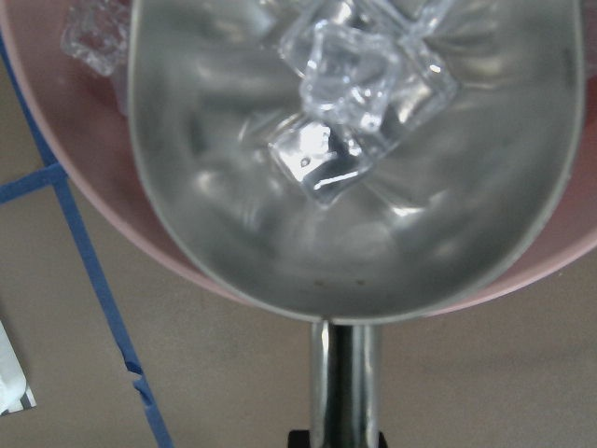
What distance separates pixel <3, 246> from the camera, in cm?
25.7 cm
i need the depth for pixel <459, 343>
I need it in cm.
21.2 cm
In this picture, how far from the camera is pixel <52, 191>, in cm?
24.3 cm
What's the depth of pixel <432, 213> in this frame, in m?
0.111 m
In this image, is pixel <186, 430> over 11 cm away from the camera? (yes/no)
yes
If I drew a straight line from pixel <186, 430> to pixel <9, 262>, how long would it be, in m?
0.146 m
